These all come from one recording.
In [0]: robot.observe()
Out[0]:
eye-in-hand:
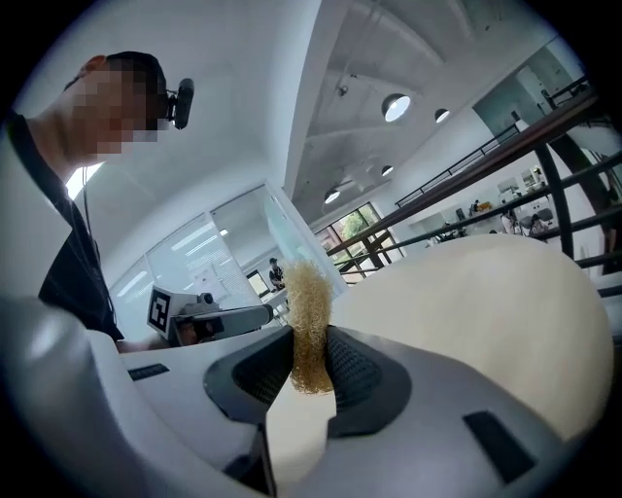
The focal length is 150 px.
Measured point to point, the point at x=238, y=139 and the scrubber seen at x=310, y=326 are 8.3 ft apart.
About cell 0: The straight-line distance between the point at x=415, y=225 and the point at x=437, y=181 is 7.1 ft.
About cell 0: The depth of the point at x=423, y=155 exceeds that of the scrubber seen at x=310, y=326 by 11.7 ft.
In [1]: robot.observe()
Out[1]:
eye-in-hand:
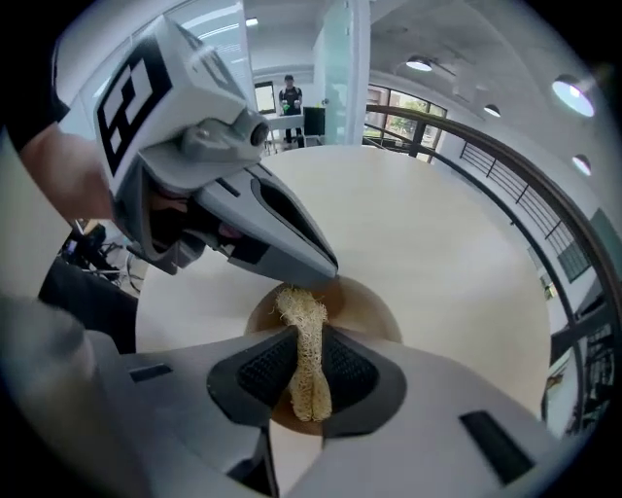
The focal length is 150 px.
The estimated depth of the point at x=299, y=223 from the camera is 0.4 ft.
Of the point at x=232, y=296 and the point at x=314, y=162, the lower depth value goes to the point at x=232, y=296.
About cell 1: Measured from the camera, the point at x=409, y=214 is 0.8 ft away.
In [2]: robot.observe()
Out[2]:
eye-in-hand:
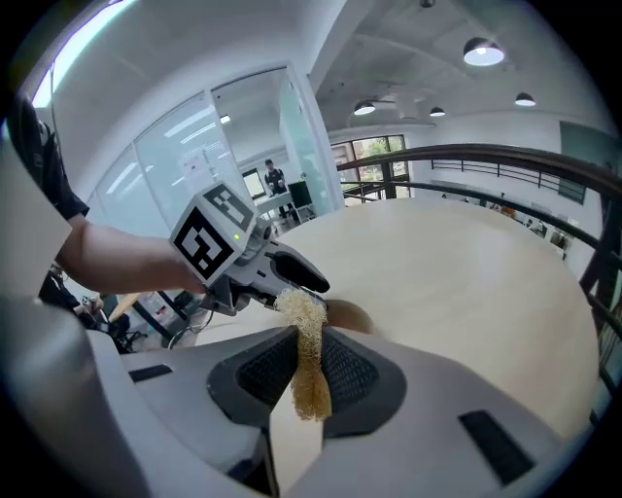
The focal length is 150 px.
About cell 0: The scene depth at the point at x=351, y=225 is 17.6 ft.
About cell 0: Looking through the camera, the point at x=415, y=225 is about 18.1 ft away.
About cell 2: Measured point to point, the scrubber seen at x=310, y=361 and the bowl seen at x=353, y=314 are 0.5 ft apart.
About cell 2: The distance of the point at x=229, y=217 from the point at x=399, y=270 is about 1.0 ft.
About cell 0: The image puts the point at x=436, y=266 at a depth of 1.4 ft.
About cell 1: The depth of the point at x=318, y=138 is 6.7 ft.
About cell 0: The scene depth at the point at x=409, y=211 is 2.4 ft.
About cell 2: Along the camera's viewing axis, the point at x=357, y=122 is 9.9 ft out.
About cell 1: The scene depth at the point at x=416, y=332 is 0.5 ft.
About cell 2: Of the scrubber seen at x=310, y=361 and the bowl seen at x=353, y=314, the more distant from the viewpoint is the bowl.
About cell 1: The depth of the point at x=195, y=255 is 0.3 ft.
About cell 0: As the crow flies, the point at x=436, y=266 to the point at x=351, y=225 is 16.9 ft.
